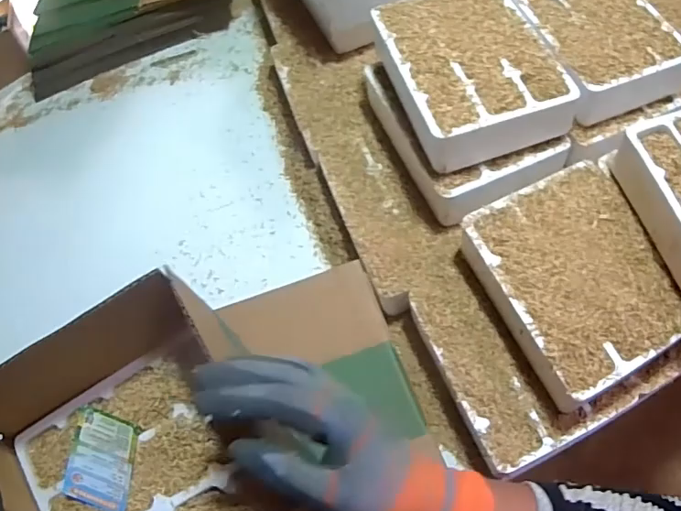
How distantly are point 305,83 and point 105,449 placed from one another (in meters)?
0.622

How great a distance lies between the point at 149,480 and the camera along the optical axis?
0.425 meters

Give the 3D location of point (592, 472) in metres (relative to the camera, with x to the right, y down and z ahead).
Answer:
(0.605, 0.567, 1.247)

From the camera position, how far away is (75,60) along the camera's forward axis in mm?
1017

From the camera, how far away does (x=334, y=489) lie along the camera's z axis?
11.50 inches

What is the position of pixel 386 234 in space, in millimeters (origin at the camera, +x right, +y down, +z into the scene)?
(58, -27, 708)

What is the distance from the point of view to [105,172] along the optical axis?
3.066 feet

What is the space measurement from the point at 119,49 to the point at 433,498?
40.04 inches

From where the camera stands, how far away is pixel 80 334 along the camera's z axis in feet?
2.544

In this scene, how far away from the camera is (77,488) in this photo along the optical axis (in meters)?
0.421

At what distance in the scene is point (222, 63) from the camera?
1013 millimetres

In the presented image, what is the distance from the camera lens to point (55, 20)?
97.8 centimetres

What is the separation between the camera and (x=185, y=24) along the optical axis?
100.1 centimetres

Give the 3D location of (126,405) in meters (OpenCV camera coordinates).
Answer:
(-0.187, 0.132, 0.453)
